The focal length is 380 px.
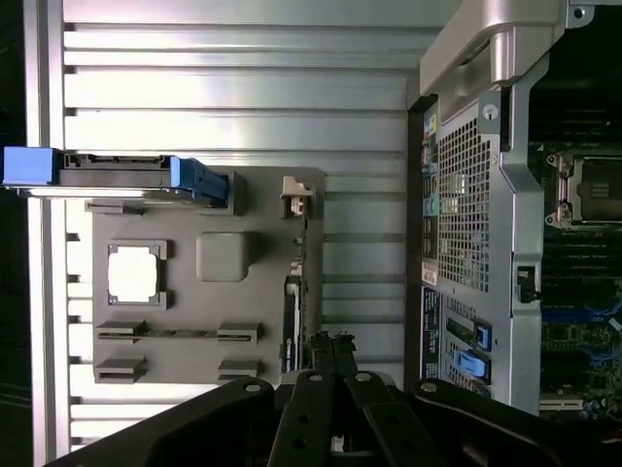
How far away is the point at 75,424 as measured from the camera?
0.375 m

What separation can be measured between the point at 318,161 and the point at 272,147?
4.6 centimetres

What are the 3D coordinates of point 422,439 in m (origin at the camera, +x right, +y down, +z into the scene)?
(0.023, 0.040, 0.076)

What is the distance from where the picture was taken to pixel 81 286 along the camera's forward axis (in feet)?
1.214

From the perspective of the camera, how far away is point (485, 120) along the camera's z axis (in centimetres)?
21.6

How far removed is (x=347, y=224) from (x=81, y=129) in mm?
272

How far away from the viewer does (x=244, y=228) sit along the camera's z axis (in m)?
0.363

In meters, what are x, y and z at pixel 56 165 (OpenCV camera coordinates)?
(-0.140, -0.040, 0.210)

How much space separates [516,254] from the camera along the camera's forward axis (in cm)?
20.3

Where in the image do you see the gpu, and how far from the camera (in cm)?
(293, 303), 29.0 cm

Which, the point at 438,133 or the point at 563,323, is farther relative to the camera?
the point at 563,323

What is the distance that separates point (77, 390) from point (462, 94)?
444 millimetres

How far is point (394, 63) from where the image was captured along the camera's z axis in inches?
14.25

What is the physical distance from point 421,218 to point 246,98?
0.657ft

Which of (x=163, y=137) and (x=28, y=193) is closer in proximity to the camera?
(x=28, y=193)

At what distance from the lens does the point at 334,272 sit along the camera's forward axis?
371mm

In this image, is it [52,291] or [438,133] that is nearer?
[438,133]

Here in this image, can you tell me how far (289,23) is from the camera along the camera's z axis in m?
0.361
